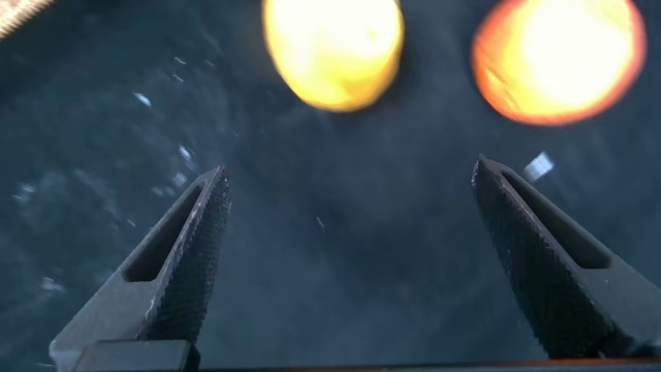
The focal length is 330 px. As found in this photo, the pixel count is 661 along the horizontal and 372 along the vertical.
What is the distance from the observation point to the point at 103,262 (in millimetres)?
195

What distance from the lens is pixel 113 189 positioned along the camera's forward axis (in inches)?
7.52

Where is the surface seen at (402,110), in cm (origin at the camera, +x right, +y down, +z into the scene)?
(5.1, -4.8, 21.5)

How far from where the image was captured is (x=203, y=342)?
0.21 m

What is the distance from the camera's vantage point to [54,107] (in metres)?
0.18

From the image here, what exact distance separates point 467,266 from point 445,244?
24 millimetres

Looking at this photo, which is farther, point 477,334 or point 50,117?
point 477,334

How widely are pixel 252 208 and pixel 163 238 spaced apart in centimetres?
11.9

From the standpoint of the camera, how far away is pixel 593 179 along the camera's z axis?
0.809 ft

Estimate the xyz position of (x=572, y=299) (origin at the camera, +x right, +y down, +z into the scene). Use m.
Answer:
(0.056, 0.026, 0.074)

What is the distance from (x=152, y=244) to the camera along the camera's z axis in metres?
0.09

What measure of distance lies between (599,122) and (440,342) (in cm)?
19.8

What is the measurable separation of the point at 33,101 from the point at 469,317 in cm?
30.5

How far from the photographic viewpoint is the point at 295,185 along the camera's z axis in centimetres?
20.9

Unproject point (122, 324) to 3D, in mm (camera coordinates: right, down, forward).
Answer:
(-40, 28, 66)

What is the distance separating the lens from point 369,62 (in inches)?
5.61

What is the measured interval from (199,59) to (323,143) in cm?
8.7

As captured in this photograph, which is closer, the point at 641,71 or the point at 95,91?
the point at 95,91

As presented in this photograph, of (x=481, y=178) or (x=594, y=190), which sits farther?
(x=594, y=190)

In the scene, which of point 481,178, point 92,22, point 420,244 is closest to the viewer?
point 481,178

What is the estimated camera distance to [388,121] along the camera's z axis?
214mm

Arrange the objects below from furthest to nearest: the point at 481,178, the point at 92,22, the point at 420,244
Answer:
the point at 420,244, the point at 92,22, the point at 481,178

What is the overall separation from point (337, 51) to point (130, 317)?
0.388 feet
